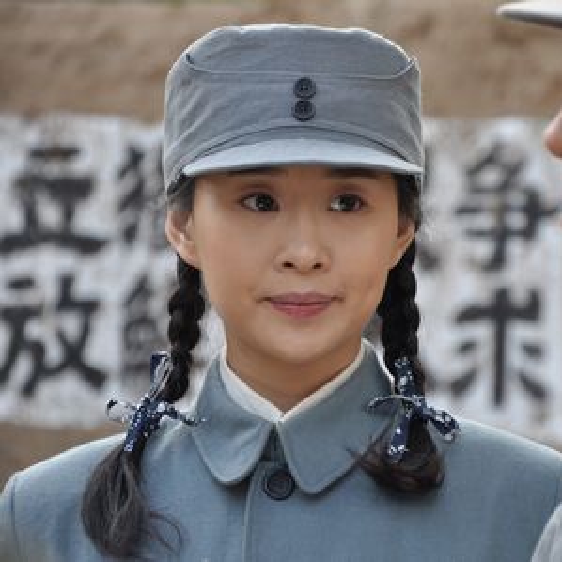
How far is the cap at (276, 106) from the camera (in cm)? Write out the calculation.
Endpoints: (163, 109), (421, 96)
Actual span ≈ 18.7 cm
Span in the image = sqrt((421 - 163)^2 + (109 - 96)^2) = 258 px
Focal length ≈ 3670 px
Distance = focal length * actual span / span in the image = 3670 * 18.7 / 258 = 266.0 cm
